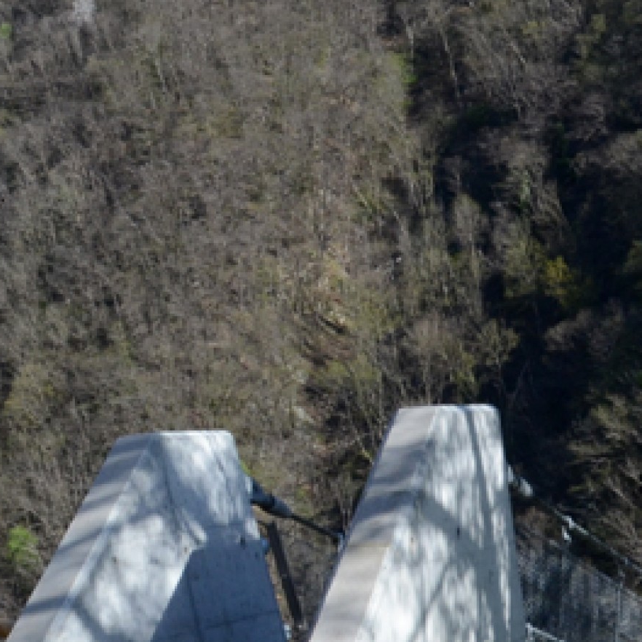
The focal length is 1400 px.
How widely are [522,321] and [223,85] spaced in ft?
67.6

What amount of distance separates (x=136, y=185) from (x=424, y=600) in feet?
197

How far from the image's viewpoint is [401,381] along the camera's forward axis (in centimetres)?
5668

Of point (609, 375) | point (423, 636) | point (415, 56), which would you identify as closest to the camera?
point (423, 636)

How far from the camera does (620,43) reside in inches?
2549

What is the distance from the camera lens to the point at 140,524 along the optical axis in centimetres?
604

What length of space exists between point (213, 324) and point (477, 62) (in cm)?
2143

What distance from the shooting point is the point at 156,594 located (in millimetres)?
6061

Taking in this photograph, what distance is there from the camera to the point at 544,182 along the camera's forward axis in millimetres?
62848

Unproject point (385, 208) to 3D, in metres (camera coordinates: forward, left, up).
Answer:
(65.73, -2.93, 5.21)

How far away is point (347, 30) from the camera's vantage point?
74.6 m

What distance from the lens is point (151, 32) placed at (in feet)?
234

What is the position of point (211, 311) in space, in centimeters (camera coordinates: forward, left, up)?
(5853, 459, 41)

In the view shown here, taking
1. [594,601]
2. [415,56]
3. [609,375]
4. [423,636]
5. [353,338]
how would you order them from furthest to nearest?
[415,56] → [353,338] → [609,375] → [594,601] → [423,636]

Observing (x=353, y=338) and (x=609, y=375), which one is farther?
(x=353, y=338)

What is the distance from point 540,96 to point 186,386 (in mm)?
23626

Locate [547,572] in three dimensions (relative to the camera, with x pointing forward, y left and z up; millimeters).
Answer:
(7853, -1234, -1382)

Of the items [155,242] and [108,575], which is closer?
[108,575]

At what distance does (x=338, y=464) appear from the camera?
54.5 metres

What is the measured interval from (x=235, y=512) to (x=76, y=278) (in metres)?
55.0

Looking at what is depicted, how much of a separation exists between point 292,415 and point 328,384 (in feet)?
10.2

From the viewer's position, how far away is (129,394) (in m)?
52.8

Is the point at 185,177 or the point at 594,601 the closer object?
the point at 594,601
